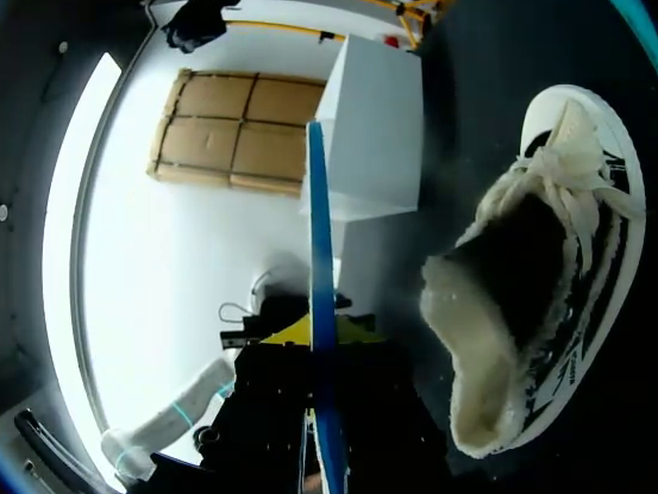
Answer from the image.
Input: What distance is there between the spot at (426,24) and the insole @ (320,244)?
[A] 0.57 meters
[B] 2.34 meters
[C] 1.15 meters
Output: [B]
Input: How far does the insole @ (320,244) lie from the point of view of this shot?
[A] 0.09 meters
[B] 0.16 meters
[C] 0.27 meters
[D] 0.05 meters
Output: [A]
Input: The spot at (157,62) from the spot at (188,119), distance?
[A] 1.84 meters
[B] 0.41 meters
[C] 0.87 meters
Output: [C]
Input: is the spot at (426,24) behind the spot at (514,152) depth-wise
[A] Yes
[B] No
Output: [A]
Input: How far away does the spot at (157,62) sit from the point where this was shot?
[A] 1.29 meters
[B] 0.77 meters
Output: [A]
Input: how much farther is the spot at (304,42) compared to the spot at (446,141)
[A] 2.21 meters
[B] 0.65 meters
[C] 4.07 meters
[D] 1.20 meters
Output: [D]
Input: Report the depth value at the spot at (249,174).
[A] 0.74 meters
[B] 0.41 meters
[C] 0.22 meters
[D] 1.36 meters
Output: [D]
